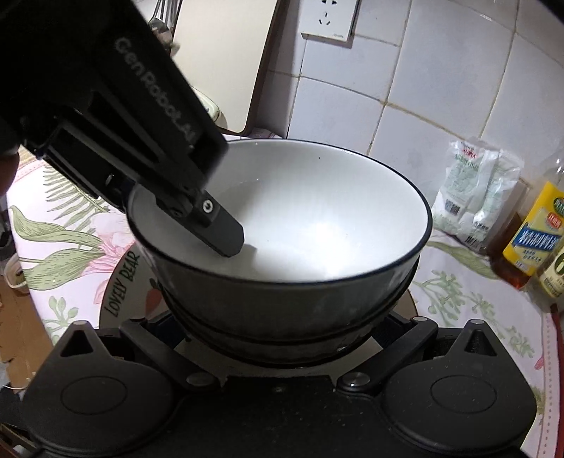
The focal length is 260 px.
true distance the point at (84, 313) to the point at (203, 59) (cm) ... 47.4
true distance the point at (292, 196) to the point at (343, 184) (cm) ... 3.0
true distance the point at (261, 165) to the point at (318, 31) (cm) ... 33.6
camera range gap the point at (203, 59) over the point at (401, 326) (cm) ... 30.5
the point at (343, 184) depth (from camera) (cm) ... 13.5
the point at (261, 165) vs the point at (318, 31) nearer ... point at (261, 165)
